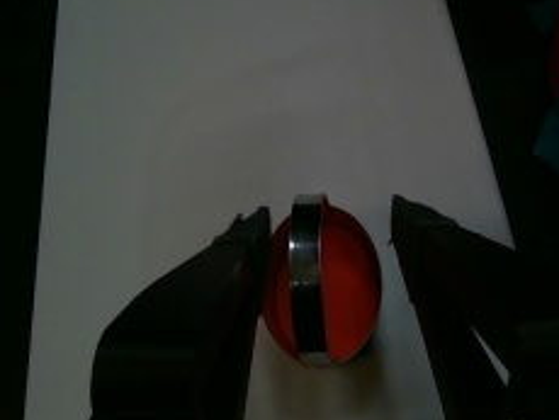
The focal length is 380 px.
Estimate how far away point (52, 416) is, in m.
0.199
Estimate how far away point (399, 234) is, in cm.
13.5
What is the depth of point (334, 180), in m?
0.211
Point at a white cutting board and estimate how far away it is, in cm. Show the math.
Pixel: (288, 44)
Edges: (47, 174), (492, 174)
Size in pixels = 492 - 47 = 445 px
Real size ≈ 26.7 cm
Depth = focal length × real size / size in pixels = 380 × 26.7 / 445 = 22.8 cm
